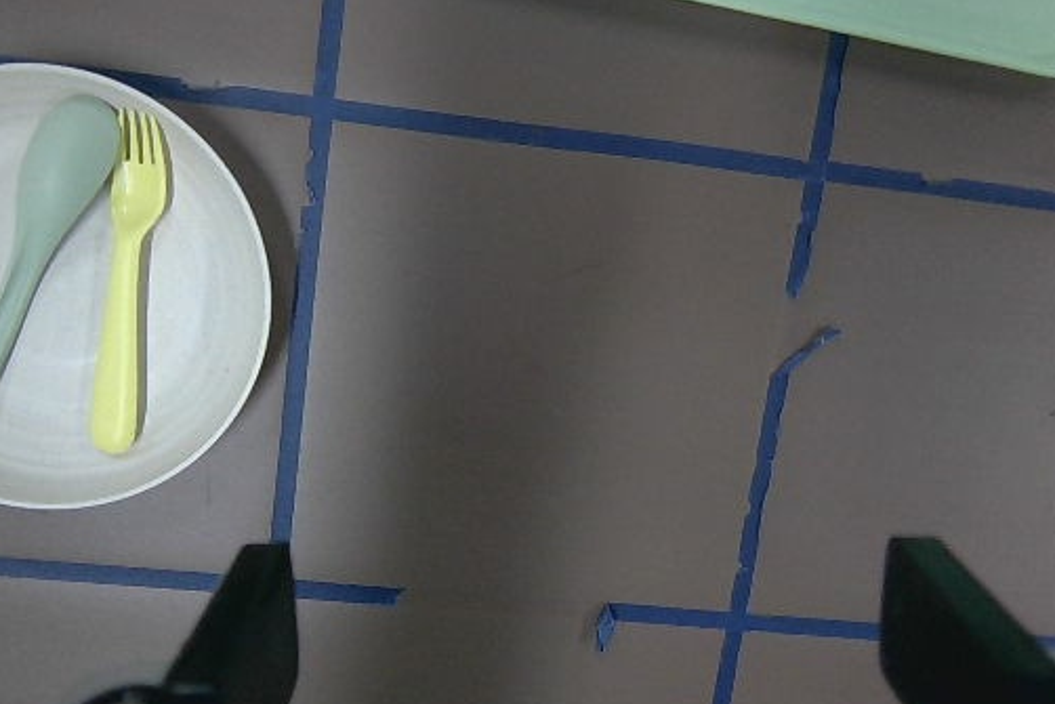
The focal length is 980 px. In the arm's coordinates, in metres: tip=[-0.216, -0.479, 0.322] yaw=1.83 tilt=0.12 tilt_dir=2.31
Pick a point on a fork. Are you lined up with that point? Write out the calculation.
Fork: at (141, 190)
Going straight down, the gripper lands at: (482, 311)
Gap right in the image ≈ -0.152 m
Gap up in the image ≈ 0.061 m
Image right, in the arm's axes = (cos(yaw), sin(yaw)) = (cos(1.83), sin(1.83)) = (-0.256, 0.967)
Image up, in the arm's axes = (-sin(yaw), cos(yaw)) = (-0.967, -0.256)
Move = gap right × image right + gap up × image up = -0.152 × (-0.256, 0.967) + 0.061 × (-0.967, -0.256) = (-0.020, -0.163) m
Target = tip + move = (-0.216, -0.479) + (-0.020, -0.163) = (-0.236, -0.642) m
Length of the move = √((-0.020)² + (-0.163)²) = 0.164 m
Lined up (within 0.02 m)? 0.164 ≥ 0.02, so no
